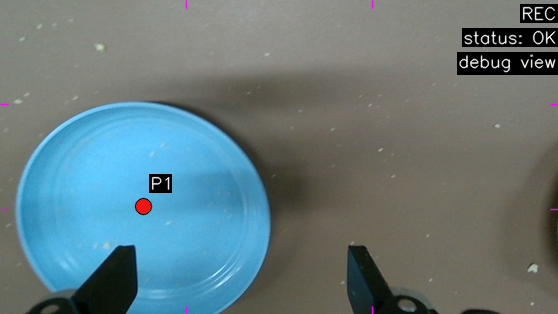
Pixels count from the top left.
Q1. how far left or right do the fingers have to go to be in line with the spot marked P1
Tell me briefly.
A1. Roughly 94 mm to the left for the spot marked P1.

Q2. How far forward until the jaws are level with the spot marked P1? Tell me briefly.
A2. Roughly 135 mm ahead of the tips.

